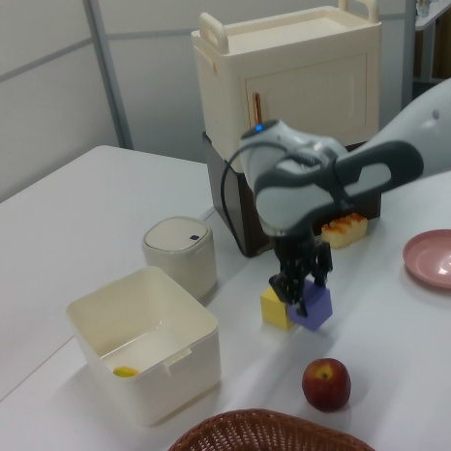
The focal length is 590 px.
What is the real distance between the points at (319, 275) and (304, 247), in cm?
9.1
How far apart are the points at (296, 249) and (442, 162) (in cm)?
33.6
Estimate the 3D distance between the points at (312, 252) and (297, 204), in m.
0.218
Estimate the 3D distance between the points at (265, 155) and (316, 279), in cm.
28.7
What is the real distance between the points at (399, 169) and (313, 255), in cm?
35.9
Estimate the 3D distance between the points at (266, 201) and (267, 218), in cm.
2.6
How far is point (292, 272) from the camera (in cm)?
100.4
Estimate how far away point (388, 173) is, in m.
0.713
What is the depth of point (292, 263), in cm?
100.1
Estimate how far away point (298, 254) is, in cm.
97.9
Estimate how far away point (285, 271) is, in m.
0.999
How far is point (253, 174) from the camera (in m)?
0.915
